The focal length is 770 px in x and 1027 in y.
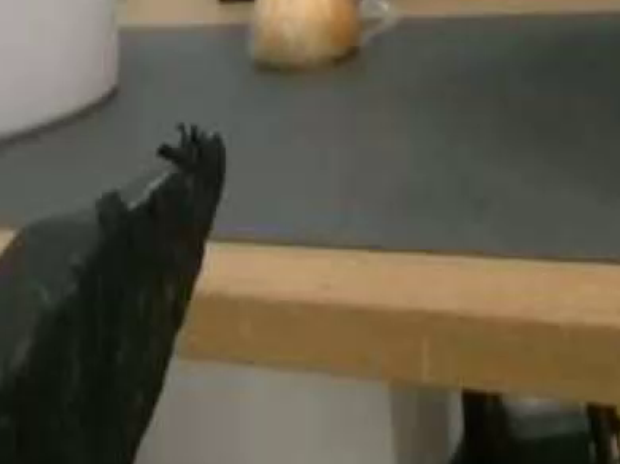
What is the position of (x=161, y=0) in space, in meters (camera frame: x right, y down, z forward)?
(-0.176, -0.213, 0.999)

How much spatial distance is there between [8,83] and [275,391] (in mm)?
810

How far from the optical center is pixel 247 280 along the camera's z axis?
304 mm

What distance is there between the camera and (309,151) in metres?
0.42

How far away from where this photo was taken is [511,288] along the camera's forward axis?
0.26 meters

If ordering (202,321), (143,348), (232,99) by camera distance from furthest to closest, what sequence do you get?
(232,99) → (202,321) → (143,348)

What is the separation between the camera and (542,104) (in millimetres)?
431

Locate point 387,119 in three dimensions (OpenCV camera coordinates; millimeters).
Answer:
(45, -48, 445)

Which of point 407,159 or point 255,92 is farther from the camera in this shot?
point 255,92

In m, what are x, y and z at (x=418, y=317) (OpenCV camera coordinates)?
(0.037, 0.022, 0.262)

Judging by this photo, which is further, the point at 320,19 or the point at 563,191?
the point at 320,19

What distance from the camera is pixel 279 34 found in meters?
0.56

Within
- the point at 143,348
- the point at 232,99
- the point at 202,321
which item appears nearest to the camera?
the point at 143,348

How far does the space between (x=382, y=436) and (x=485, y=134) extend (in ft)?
2.73

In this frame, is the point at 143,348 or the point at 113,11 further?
the point at 113,11

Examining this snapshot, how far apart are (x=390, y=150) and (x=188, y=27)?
0.46m

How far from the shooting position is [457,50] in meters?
0.57

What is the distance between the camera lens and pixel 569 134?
377 mm

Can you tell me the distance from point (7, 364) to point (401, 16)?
2.084 ft

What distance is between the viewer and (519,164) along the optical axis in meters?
0.35

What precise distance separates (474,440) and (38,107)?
3.235ft

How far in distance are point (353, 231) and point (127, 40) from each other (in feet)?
1.68

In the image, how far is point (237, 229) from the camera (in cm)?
34.5
